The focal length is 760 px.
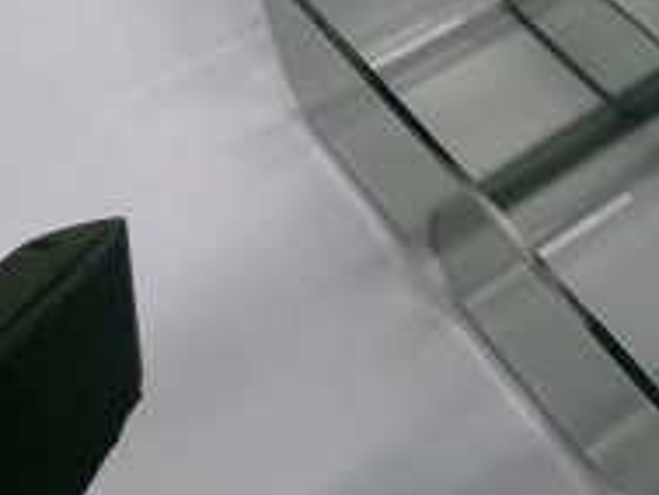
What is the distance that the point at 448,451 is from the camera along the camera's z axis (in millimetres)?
140

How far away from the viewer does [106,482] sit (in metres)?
0.146

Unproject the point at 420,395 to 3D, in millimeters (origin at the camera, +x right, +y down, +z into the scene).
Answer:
(18, 29, 146)

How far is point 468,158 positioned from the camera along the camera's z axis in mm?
171

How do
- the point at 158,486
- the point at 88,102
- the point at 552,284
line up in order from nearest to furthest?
the point at 552,284 < the point at 158,486 < the point at 88,102

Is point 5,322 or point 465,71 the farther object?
point 465,71

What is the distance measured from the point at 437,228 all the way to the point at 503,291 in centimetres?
2.1

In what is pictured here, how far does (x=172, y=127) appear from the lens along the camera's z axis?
0.186 m

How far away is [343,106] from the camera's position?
0.489 feet

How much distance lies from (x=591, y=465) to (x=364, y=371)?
46 millimetres

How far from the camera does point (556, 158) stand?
16.6 centimetres

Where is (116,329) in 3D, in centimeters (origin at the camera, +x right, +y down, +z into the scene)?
(-2.4, 1.0, 9.1)

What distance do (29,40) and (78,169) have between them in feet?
0.155

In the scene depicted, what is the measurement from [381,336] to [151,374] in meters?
0.047

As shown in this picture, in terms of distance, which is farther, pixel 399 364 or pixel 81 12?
pixel 81 12

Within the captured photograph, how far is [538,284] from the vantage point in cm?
10.9

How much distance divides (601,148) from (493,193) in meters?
0.027

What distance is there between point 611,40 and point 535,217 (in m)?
0.043

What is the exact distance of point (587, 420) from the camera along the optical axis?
4.79 inches

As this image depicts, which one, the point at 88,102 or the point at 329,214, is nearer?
the point at 329,214

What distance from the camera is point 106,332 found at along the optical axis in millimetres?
88

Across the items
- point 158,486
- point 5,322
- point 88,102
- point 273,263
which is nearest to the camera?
point 5,322

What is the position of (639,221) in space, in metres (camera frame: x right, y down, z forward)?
(0.067, -0.006, 0.158)
